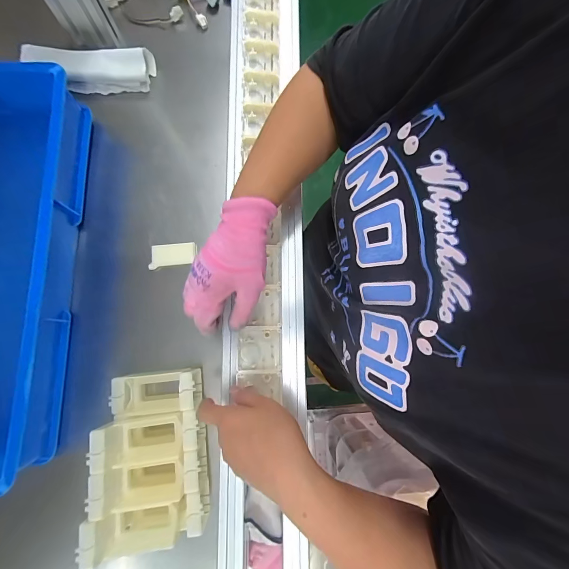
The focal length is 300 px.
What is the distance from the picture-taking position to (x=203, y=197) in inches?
21.16

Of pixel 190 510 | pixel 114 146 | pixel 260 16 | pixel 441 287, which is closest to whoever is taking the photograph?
pixel 441 287

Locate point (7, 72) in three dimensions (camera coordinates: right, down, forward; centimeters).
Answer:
(-41.9, -32.0, 44.9)

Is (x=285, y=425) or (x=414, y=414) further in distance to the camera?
(x=285, y=425)

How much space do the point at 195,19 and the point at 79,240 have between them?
504 mm

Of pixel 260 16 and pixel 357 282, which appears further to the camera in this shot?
pixel 260 16

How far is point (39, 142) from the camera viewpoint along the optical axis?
0.51m

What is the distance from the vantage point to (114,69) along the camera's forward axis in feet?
1.79

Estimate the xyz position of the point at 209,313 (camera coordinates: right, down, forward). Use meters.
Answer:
(-0.076, 0.030, 0.300)

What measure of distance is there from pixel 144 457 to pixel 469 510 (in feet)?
1.23

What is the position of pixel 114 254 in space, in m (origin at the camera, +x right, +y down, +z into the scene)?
(-0.306, -0.054, 0.536)

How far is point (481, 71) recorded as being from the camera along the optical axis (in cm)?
17.1

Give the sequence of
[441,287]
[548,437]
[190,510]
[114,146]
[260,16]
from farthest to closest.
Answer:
[114,146] > [260,16] > [190,510] > [441,287] > [548,437]

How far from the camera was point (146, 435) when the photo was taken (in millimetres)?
432

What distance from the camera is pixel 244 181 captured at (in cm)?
31.0

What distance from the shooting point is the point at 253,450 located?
0.812ft

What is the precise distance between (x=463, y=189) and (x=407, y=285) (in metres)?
0.07

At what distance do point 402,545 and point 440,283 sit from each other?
210 millimetres

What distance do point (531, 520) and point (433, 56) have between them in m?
0.27

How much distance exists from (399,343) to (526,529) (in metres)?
0.11

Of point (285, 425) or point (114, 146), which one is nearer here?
point (285, 425)

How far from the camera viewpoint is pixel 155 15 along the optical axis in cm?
60.2

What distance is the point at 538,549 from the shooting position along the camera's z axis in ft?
0.48
